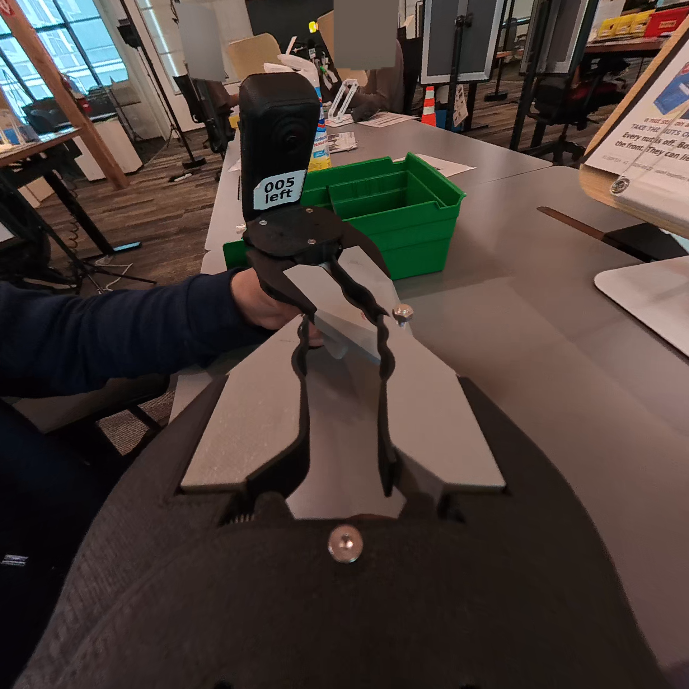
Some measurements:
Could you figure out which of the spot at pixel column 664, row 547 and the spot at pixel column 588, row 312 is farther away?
spot at pixel column 588, row 312
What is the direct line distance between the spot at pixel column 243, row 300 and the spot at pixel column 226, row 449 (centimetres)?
23.8
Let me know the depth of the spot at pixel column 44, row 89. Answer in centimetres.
416.5
